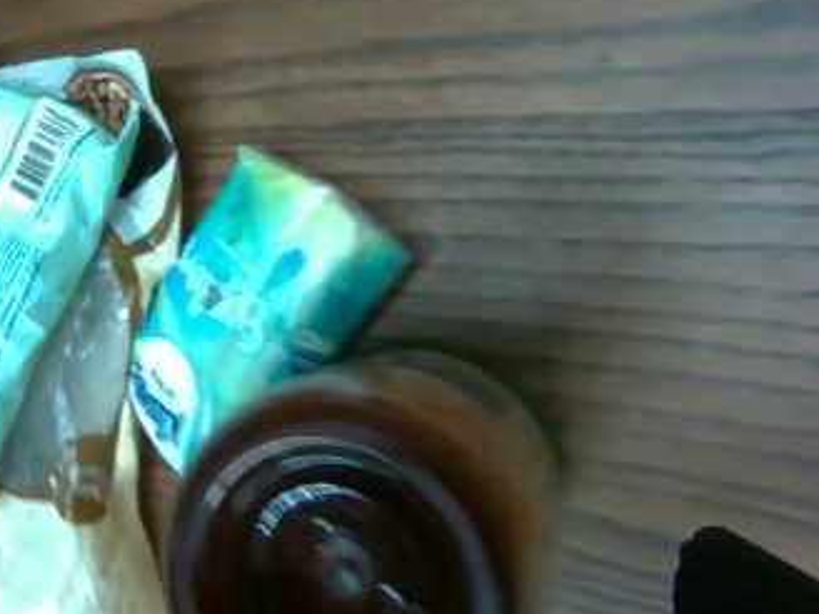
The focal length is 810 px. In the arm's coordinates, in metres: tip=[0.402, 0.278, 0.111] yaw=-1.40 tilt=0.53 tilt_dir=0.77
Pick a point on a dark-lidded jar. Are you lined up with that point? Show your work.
Dark-lidded jar: at (335, 547)
Going straight down, the gripper lands at: (382, 491)
Gap right in the picture ≈ -0.008 m
Gap up in the picture ≈ -0.010 m
Picture right, in the arm's axes = (cos(yaw), sin(yaw)) = (cos(-1.40), sin(-1.40)) = (0.170, -0.985)
Picture up, in the arm's axes = (-sin(yaw), cos(yaw)) = (0.985, 0.170)
Move = gap right × picture right + gap up × picture up = -0.008 × (0.170, -0.985) + (-0.010) × (0.985, 0.170) = (-0.011, 0.006) m
Target = tip + move = (0.402, 0.278) + (-0.011, 0.006) = (0.391, 0.284) m
Length of the move = √((-0.011)² + 0.006²) = 0.013 m
Lined up (within 0.02 m)? 0.013 < 0.02, so yes
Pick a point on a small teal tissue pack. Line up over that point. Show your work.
Small teal tissue pack: at (260, 298)
Going straight down, the gripper lands at: (382, 491)
Gap right in the picture ≈ -0.040 m
Gap up in the picture ≈ 0.028 m
Picture right, in the arm's axes = (cos(yaw), sin(yaw)) = (cos(-1.40), sin(-1.40)) = (0.170, -0.985)
Picture up, in the arm's axes = (-sin(yaw), cos(yaw)) = (0.985, 0.170)
Move = gap right × picture right + gap up × picture up = -0.040 × (0.170, -0.985) + 0.028 × (0.985, 0.170) = (0.021, 0.044) m
Target = tip + move = (0.402, 0.278) + (0.021, 0.044) = (0.423, 0.322) m
Length of the move = √(0.021² + 0.044²) = 0.049 m
Lined up to begin with (within 0.02 m)? 0.049 ≥ 0.02, so no
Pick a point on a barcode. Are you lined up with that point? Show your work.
Barcode: at (46, 153)
Going straight down, the gripper lands at: (382, 491)
Gap right in the picture ≈ -0.099 m
Gap up in the picture ≈ 0.064 m
Picture right, in the arm's axes = (cos(yaw), sin(yaw)) = (cos(-1.40), sin(-1.40)) = (0.170, -0.985)
Picture up, in the arm's axes = (-sin(yaw), cos(yaw)) = (0.985, 0.170)
Move = gap right × picture right + gap up × picture up = -0.099 × (0.170, -0.985) + 0.064 × (0.985, 0.170) = (0.046, 0.108) m
Target = tip + move = (0.402, 0.278) + (0.046, 0.108) = (0.448, 0.386) m
Length of the move = √(0.046² + 0.108²) = 0.117 m
Lined up (within 0.02 m)? 0.117 ≥ 0.02, so no
